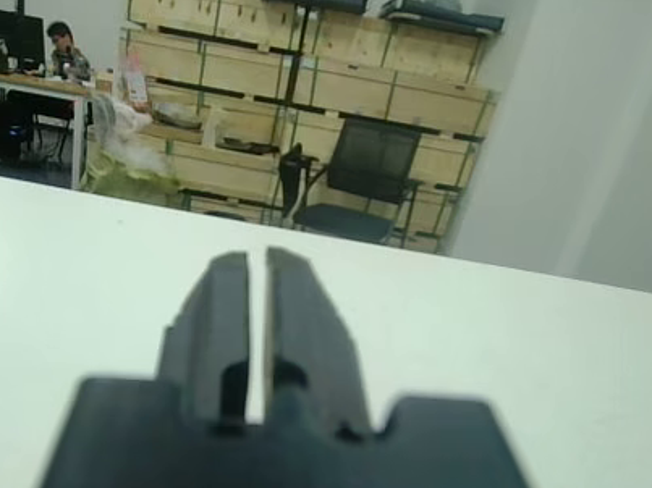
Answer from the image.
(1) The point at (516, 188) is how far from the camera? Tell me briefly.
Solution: That's 2.76 m.
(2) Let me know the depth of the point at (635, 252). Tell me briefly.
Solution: It's 2.69 m away.
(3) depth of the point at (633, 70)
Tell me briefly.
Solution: The point at (633, 70) sits about 2.54 m away.
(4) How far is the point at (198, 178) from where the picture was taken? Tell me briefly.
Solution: Estimated at 2.84 m.
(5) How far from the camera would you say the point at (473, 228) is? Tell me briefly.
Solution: Roughly 2.85 m.
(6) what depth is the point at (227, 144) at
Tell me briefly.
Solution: I'd say 3.03 m.
